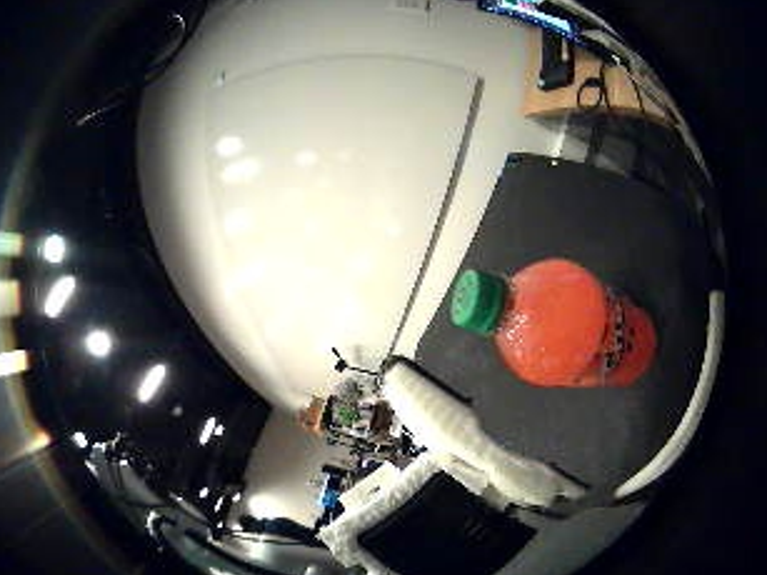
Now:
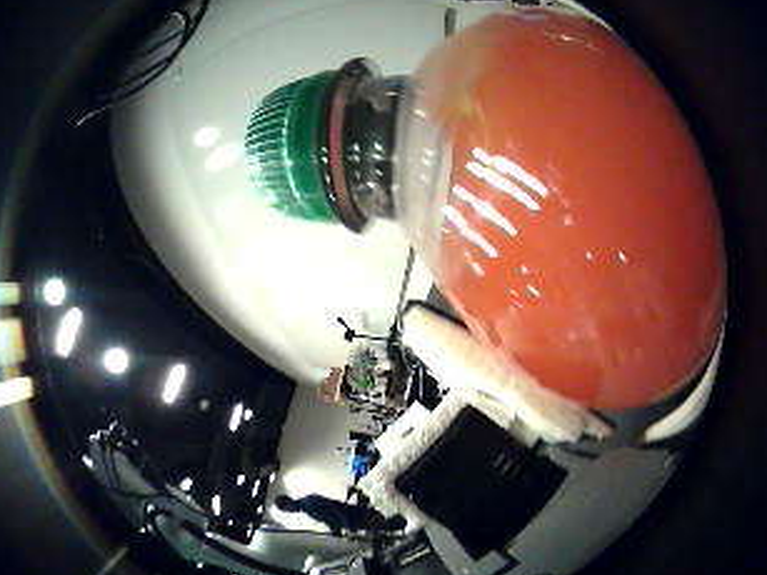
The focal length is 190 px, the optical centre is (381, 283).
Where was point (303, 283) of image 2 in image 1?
[303, 310]
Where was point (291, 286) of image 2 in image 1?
[290, 310]
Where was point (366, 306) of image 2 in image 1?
[360, 338]
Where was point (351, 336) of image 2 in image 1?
[342, 366]
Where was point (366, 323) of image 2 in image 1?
[357, 356]
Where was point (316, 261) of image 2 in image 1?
[320, 291]
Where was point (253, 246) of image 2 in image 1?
[261, 266]
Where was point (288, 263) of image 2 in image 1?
[293, 289]
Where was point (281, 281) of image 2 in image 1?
[281, 304]
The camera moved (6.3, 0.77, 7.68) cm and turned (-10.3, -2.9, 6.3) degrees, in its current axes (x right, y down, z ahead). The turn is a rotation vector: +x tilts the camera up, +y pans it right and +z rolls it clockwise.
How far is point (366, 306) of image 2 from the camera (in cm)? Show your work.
In image 1: (360, 338)
Lens distortion: small
With the camera's turn undone = (360, 338) rotated by (10.3, 2.9, -6.3) degrees = (374, 304)
Shift in x = 374 - 366 = 8 px, too small to triangulate
Depth ≈ 130.6 cm
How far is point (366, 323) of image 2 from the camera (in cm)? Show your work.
In image 1: (357, 356)
Lens distortion: small
With the camera's turn undone = (357, 356) rotated by (10.3, 2.9, -6.3) degrees = (374, 320)
Shift in x = 374 - 366 = 8 px, too small to triangulate
Depth ≈ 149.9 cm
